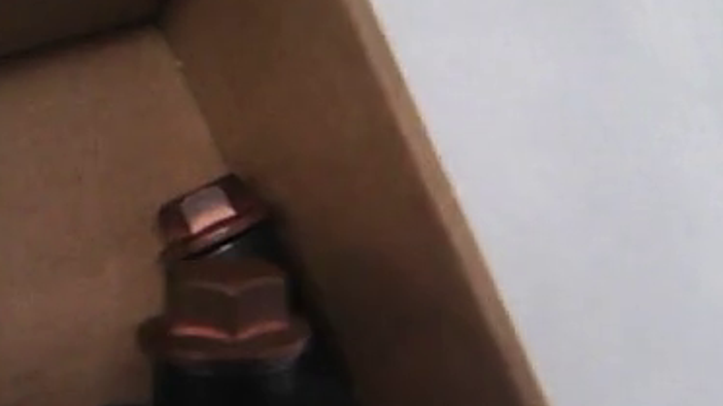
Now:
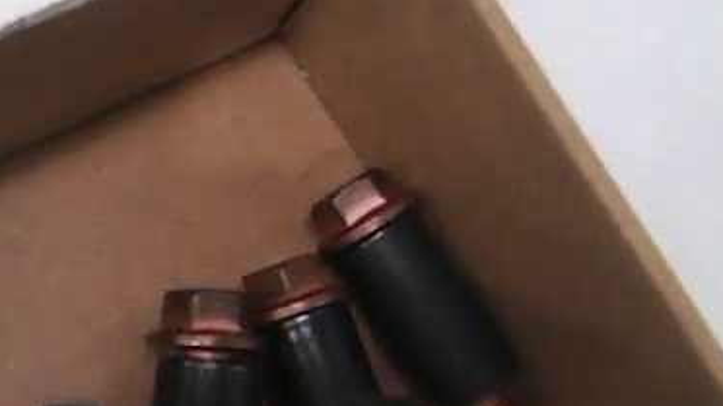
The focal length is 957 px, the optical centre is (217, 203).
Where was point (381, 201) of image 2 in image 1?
[231, 211]
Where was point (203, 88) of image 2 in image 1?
[64, 63]
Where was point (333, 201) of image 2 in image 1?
[180, 204]
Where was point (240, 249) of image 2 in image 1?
[77, 243]
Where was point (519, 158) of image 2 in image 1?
[377, 186]
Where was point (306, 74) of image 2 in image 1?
[180, 67]
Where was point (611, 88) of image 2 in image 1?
[497, 128]
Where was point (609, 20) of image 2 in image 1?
[506, 58]
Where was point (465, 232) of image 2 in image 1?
[317, 257]
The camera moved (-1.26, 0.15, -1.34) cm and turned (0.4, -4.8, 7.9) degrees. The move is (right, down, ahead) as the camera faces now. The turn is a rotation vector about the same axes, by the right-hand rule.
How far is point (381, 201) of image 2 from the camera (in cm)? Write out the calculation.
Match in image 1: (231, 211)
Lens distortion: small
Corrected for the turn = (231, 211) rotated by (-0.4, 4.8, -7.9) degrees = (313, 210)
Shift in x = 313 − 381 = -68 px
Pixels from centre = 313 − 217 = 96 px
Depth = (focal length × move right − pixels from centre × move ahead) / shift = (957 × (-1.26) − 96 × (-1.34)) / (-68) = (-1205.82 − (-128.64)) / (-68) = -1077.18 / (-68) = 15.8 cm
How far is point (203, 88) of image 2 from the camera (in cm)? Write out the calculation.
Match in image 1: (64, 63)
Lens distortion: small
Corrected for the turn = (64, 63) rotated by (-0.4, 4.8, -7.9) degrees = (128, 88)
Shift in x = 128 − 203 = -75 px
Pixels from centre = 128 − 217 = -89 px
Depth = (focal length × move right − pixels from centre × move ahead) / shift = (957 × (-1.26) − (-89) × (-1.34)) / (-75) = (-1205.82 − 119.26) / (-75) = -1325.08 / (-75) = 17.7 cm
